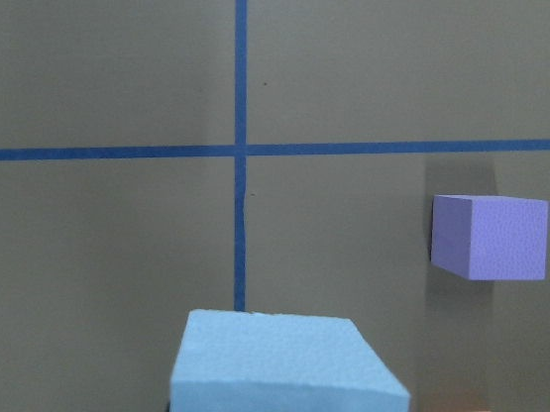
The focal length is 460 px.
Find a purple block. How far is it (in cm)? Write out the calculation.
Position in the image: (489, 238)
Opposite edges: (488, 280), (490, 196)
Apparent size = √((490 − 488)² + (280 − 196)²) = 84 px
True size ≈ 6.3 cm
Distance from the camera = focal length × true size / apparent size = 460 × 6.3 / 84 = 34.5 cm
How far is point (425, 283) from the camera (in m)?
0.40
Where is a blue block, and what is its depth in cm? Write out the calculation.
Position in the image: (243, 361)
Opposite edges: (176, 360), (381, 360)
Apparent size = 381 − 176 = 205 px
True size ≈ 5.3 cm
Distance from the camera = focal length × true size / apparent size = 460 × 5.3 / 205 = 11.9 cm
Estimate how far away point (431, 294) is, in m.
0.40
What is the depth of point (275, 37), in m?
0.39
